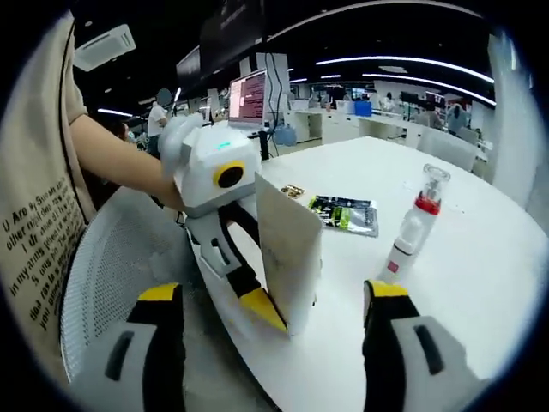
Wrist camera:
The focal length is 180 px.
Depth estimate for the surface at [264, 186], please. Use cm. Roughly 9.5 centimeters
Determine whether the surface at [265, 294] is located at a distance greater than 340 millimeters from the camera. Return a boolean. False
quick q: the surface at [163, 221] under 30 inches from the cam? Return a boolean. True
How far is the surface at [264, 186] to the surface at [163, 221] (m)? Roughly 0.322 meters
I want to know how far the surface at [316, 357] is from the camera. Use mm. Roughly 145 millimeters
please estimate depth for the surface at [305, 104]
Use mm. Roughly 3402 millimeters
